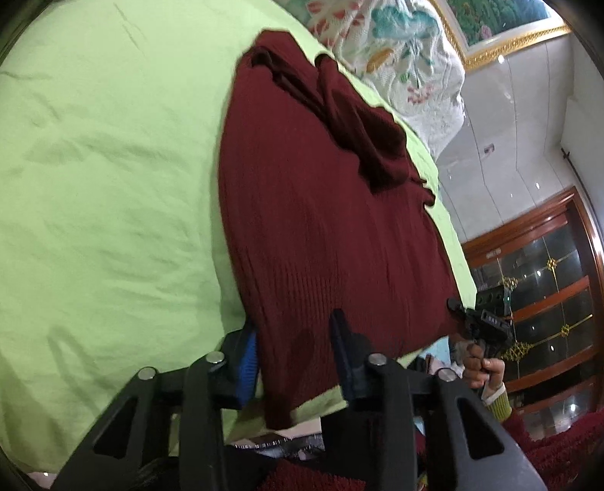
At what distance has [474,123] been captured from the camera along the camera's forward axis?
1166 mm

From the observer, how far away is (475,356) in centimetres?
30.1

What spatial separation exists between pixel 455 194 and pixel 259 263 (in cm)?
216.5

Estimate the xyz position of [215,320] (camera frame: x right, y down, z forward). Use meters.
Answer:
(-0.049, 0.042, 0.123)

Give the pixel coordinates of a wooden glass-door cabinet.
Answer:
(540, 302)

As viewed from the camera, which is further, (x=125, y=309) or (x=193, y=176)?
(x=193, y=176)

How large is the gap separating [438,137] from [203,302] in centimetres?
122.0

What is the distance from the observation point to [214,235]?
13.6 cm

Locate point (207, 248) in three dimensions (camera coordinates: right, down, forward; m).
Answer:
(-0.055, 0.002, 0.131)

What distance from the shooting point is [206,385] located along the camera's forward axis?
0.063 meters

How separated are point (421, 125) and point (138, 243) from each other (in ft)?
3.565

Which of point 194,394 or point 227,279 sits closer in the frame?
point 194,394

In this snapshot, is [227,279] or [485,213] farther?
[485,213]

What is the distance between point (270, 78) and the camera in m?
0.228

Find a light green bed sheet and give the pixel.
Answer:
(93,188)

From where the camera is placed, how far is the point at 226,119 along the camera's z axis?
0.169m

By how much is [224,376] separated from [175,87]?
0.706 feet

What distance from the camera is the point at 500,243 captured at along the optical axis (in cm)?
172.0

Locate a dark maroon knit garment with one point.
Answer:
(322, 211)

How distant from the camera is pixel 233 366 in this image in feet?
0.244
